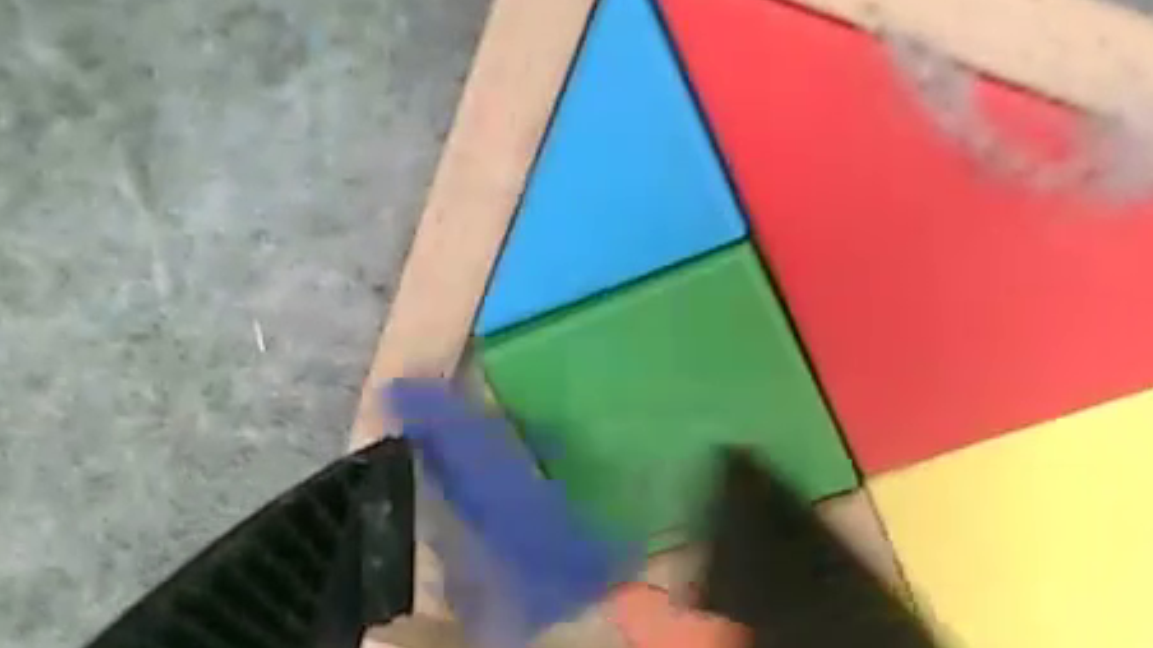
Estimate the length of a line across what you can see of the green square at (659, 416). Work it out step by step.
Actual span ≈ 3.4 cm
Edge pixels: (542, 461), (804, 362)
Span in pixels = sqrt((804 - 542)^2 + (461 - 362)^2) = 280 px
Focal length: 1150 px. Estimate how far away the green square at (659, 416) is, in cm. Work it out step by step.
Distance from the camera = focal length * actual span / span in pixels = 1150 * 3.4 / 280 = 14.0 cm
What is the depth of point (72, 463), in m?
0.16
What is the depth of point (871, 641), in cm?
9.8
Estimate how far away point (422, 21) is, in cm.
13.0
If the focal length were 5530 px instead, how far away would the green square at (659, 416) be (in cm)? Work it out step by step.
Distance from the camera = focal length * actual span / span in pixels = 5530 * 3.4 / 280 = 67.2 cm
